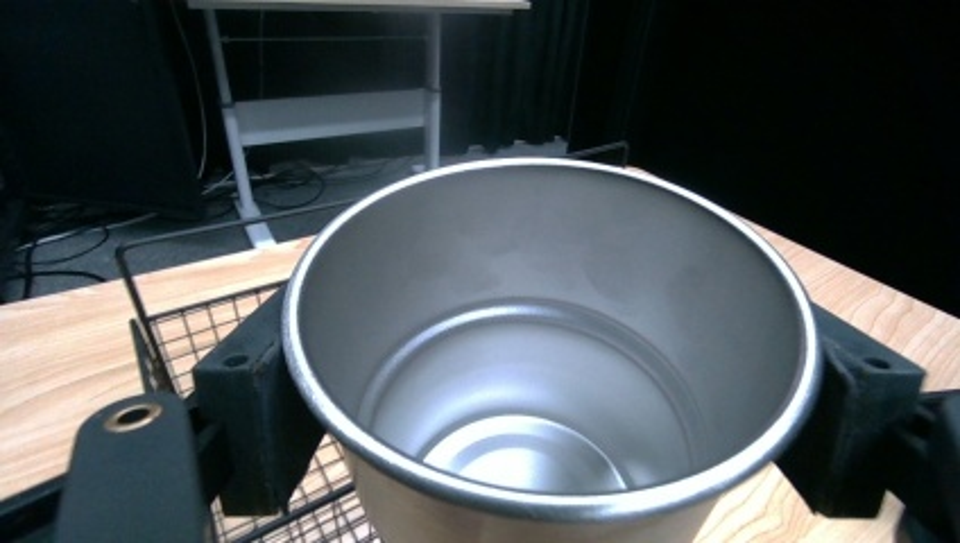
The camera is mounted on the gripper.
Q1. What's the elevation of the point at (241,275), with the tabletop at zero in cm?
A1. Its height is 0.0 centimeters.

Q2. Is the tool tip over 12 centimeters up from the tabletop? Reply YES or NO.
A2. YES

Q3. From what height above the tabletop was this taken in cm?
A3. The camera is at 25.1 centimeters.

